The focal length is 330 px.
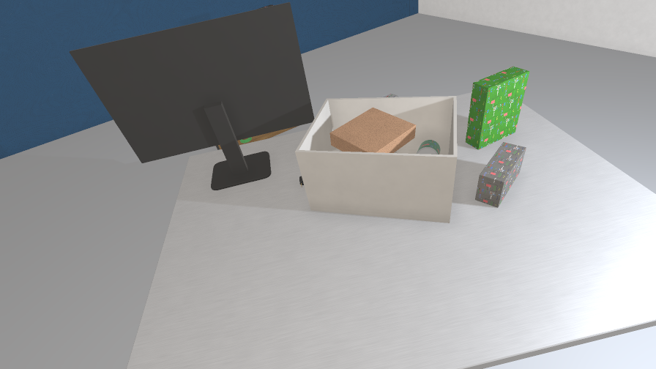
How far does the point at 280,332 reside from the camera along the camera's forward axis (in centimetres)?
72.6

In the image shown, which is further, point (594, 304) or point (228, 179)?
point (228, 179)

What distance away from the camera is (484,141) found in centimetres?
108.8

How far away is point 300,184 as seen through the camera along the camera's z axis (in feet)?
3.609

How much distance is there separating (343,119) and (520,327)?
75.4 cm

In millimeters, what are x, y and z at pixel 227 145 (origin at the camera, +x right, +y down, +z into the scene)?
(-343, -134, 1117)

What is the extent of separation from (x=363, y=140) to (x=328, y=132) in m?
0.238

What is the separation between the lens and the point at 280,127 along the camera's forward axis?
45.06 inches

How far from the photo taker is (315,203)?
98.0cm

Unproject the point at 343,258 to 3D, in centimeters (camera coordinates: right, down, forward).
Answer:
(4.1, 19.2, 84.9)

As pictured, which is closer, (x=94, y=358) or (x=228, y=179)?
(x=228, y=179)

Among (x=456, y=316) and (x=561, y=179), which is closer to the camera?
(x=456, y=316)

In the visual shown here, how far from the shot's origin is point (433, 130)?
103.8 centimetres

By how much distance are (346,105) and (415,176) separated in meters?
0.381

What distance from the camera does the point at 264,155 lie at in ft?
4.148

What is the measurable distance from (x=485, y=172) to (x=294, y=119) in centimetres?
62.7

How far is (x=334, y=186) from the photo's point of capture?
0.909 m

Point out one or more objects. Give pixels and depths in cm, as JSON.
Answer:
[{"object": "box", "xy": [373, 133], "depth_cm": 90.4}, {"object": "monitor", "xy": [205, 88], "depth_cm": 101.3}]
